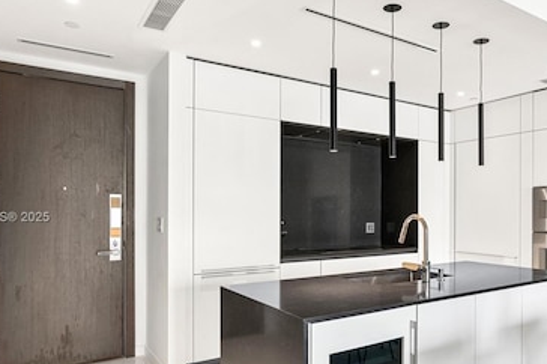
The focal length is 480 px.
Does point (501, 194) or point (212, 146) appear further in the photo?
point (501, 194)

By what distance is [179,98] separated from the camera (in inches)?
156

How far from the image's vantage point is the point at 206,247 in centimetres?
400

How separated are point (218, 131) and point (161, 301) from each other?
1480 mm

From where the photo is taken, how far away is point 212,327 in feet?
13.1

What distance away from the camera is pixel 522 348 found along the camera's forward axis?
2.56 metres

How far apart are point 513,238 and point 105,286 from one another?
4005 mm

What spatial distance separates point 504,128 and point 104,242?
13.5ft

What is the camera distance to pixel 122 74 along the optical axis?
4.59 metres

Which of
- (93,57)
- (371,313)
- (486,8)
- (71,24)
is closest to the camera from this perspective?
(371,313)

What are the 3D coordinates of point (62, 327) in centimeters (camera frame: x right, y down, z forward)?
(-176, 124, 423)

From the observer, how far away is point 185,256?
3910 mm

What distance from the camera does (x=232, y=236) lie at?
4104mm

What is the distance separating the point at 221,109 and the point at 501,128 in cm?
296

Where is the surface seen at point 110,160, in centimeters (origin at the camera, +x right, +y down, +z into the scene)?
(-142, -18, 450)

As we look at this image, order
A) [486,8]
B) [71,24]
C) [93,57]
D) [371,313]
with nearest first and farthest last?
[371,313]
[486,8]
[71,24]
[93,57]

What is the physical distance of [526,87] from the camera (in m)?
4.44

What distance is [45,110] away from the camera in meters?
4.32

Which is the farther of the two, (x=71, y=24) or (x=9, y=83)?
(x=9, y=83)

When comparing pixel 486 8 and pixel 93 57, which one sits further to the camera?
pixel 93 57

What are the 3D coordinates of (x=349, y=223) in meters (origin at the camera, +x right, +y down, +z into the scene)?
(0.86, 0.47, 5.27)

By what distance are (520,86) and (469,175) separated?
1.20 m

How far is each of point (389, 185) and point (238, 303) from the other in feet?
11.7
